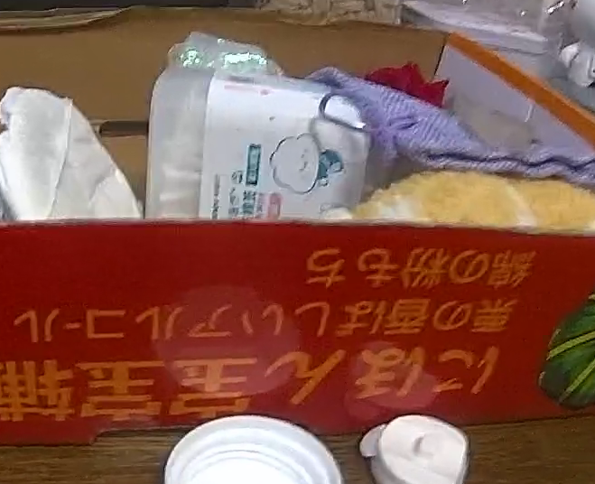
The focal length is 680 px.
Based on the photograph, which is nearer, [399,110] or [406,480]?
[406,480]

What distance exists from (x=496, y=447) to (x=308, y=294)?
8.6 cm

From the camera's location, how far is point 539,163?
213 millimetres

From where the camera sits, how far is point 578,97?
0.60 metres

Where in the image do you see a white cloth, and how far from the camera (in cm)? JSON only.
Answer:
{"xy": [57, 162], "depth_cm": 18.9}

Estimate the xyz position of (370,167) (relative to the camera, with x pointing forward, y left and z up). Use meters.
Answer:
(0.219, -0.024, 0.024)

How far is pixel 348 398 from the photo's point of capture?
0.573 feet

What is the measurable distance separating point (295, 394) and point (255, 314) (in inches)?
1.20

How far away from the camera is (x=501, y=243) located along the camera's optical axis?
156 millimetres

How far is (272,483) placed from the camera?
0.15 metres

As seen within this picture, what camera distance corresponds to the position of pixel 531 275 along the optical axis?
6.45 inches

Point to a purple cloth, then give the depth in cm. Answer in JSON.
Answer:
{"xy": [446, 135], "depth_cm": 20.4}

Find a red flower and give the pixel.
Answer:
(408,80)

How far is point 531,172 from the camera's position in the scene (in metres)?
0.21

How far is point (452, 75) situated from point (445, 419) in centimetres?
22.7

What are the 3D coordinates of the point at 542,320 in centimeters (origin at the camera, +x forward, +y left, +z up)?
(17.4, -6.7, -1.9)

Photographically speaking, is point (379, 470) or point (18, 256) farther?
point (379, 470)

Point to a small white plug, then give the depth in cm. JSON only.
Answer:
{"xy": [419, 465], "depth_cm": 16.9}

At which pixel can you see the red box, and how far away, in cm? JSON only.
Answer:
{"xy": [84, 342], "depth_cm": 14.4}

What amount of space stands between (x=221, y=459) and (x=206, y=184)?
103 millimetres

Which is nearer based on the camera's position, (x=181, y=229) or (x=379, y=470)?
(x=181, y=229)

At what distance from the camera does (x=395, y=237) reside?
0.15m
